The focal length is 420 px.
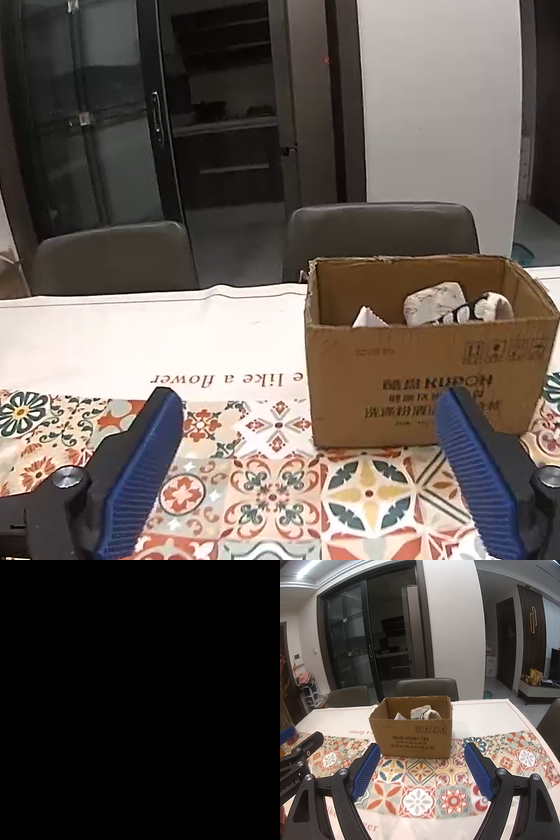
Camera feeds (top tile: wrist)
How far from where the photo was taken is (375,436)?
0.40 m

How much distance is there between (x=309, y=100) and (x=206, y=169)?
2.08m

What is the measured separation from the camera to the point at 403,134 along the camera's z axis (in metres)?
1.38

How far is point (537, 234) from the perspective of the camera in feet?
8.84

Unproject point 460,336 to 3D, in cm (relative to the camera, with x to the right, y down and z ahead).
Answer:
(15.1, 4.8, 33.1)

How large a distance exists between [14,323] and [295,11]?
1.43 m

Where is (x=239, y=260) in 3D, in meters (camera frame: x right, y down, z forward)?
(-0.265, -0.126, 2.729)

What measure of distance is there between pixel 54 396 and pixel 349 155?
48.40 inches

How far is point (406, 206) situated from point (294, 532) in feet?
2.06

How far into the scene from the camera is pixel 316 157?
163.3 centimetres

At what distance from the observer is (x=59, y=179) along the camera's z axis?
1.70 metres

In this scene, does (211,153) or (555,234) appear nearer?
(555,234)

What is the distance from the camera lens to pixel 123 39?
1.39 m

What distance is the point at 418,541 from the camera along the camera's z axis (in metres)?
0.30

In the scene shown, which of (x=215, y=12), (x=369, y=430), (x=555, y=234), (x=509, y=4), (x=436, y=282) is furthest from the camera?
(x=215, y=12)

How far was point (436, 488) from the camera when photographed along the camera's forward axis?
1.147 ft

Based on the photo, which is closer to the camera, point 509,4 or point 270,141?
point 509,4

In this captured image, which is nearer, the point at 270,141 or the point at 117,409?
the point at 117,409

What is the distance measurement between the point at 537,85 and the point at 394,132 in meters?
2.64

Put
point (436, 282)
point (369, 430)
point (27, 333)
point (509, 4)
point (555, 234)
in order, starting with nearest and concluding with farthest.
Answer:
point (369, 430)
point (436, 282)
point (27, 333)
point (509, 4)
point (555, 234)

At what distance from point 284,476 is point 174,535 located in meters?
0.13

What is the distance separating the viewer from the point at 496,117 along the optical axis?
129.9 centimetres

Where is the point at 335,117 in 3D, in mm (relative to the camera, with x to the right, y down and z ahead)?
(196, -596, 1461)
